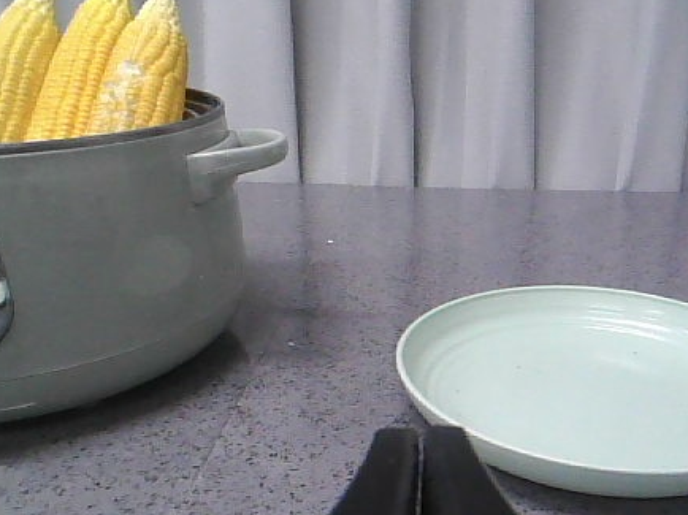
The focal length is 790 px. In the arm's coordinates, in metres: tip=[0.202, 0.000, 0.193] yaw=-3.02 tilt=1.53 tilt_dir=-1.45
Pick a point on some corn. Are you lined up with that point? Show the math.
Corn: pixel (2, 83)
Spot straight below the gripper: below the image
Offset right in the image ≈ -0.238 m
Offset up in the image ≈ 0.376 m
Image right, in the arm's axes = (cos(yaw), sin(yaw)) = (cos(-3.02), sin(-3.02)) = (-0.993, -0.121)
Image up, in the arm's axes = (-sin(yaw), cos(yaw)) = (0.121, -0.993)
Move = offset right × image right + offset up × image up = -0.238 × (-0.993, -0.121) + 0.376 × (0.121, -0.993) = (0.282, -0.345) m
New position = tip + move = (0.202, 0.000) + (0.282, -0.345) = (0.484, -0.345) m
Length of the move = √(0.282² + (-0.345)²) = 0.446 m
Lined up (within 0.02 m)? 0.446 ≥ 0.02, so no
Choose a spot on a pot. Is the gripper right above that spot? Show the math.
Pot: pixel (80, 262)
Spot straight below the gripper: below the image
Offset right in the image ≈ -0.144 m
Offset up in the image ≈ 0.223 m
Image right, in the arm's axes = (cos(yaw), sin(yaw)) = (cos(-3.02), sin(-3.02)) = (-0.993, -0.121)
Image up, in the arm's axes = (-sin(yaw), cos(yaw)) = (0.121, -0.993)
Move = offset right × image right + offset up × image up = -0.144 × (-0.993, -0.121) + 0.223 × (0.121, -0.993) = (0.170, -0.204) m
New position = tip + move = (0.202, 0.000) + (0.170, -0.204) = (0.372, -0.204) m
Length of the move = √(0.170² + (-0.204)²) = 0.266 m
Lined up (within 0.02 m)? 0.266 ≥ 0.02, so no
